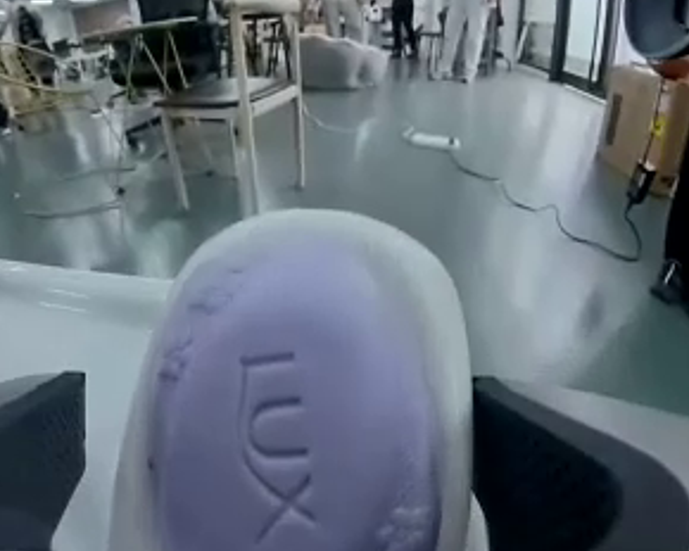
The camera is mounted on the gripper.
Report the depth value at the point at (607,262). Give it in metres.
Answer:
~1.009 m
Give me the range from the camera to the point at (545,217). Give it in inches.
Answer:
~47.1 in
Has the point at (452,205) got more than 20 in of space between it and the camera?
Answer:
Yes
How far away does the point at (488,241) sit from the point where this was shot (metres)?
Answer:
~1.082 m
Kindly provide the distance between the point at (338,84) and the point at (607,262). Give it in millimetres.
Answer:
~2444 mm
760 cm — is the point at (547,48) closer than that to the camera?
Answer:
Yes
